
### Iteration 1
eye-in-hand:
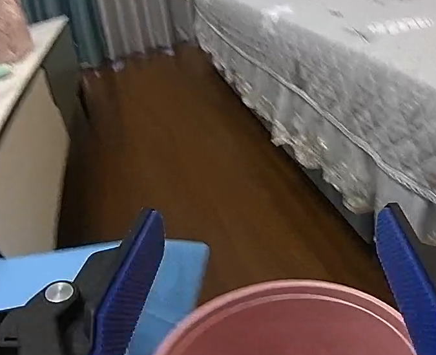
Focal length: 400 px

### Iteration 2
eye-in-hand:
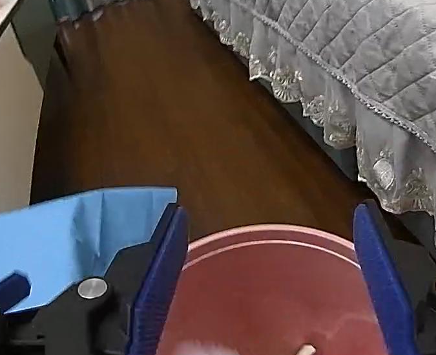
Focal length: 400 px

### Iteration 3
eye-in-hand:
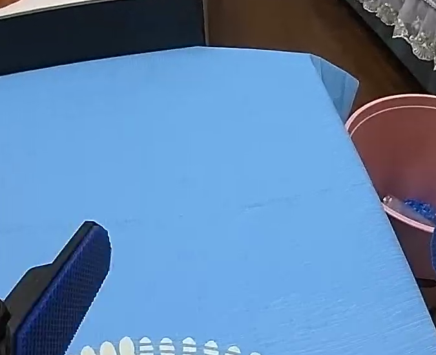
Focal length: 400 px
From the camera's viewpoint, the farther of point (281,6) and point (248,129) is point (281,6).
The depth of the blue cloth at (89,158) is 39.7 cm.
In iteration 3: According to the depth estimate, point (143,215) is 33.9 cm from the camera.
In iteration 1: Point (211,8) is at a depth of 127.0 cm.
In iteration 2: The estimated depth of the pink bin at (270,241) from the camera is 36.3 cm.
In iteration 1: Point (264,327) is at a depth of 40.2 cm.
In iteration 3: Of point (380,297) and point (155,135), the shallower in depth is point (380,297).
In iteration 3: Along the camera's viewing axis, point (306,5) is 150.3 cm out.
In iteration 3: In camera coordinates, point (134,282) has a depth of 29.2 cm.
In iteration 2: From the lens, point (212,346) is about 41.6 cm away.
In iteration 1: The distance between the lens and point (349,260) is 73.5 cm.
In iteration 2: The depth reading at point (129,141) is 101.6 cm.
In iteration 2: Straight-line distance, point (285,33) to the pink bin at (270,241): 40.7 cm.
